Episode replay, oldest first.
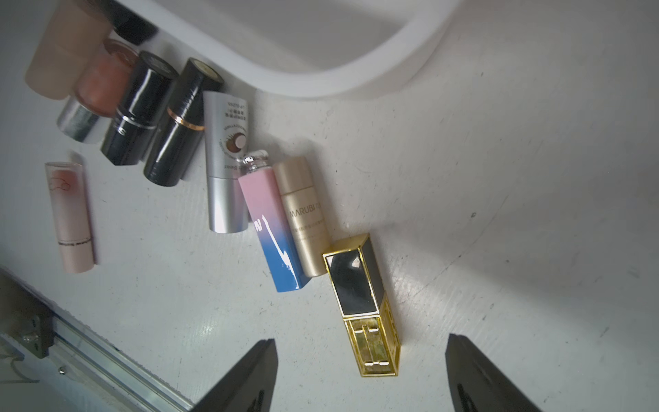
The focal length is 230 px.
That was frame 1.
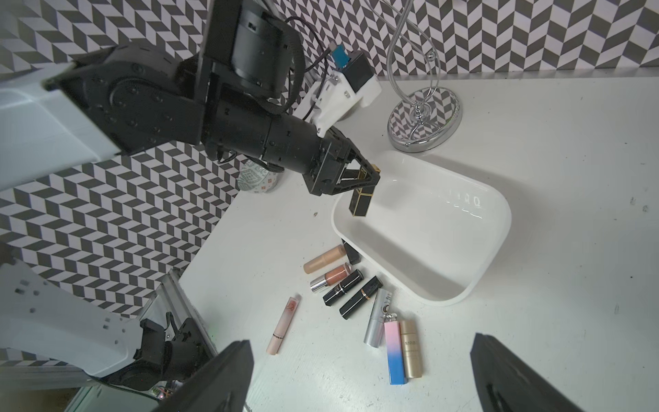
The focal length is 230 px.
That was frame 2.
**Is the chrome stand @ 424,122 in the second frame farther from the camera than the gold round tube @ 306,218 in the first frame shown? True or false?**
True.

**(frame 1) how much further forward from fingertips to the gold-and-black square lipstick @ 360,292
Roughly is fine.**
Around 0.03 meters.

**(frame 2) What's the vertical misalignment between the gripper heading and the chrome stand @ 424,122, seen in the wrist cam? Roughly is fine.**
0.04 meters up.

